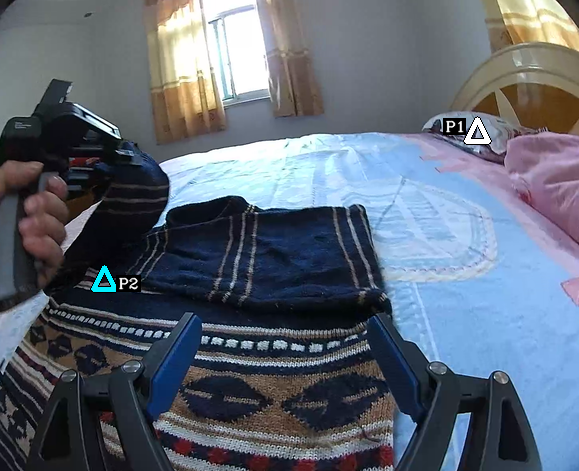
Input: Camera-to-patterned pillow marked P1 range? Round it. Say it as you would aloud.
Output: Sixty-two centimetres
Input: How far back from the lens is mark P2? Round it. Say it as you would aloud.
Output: Twenty-eight centimetres
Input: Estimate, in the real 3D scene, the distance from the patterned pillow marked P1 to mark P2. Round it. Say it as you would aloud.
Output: One hundred nine centimetres
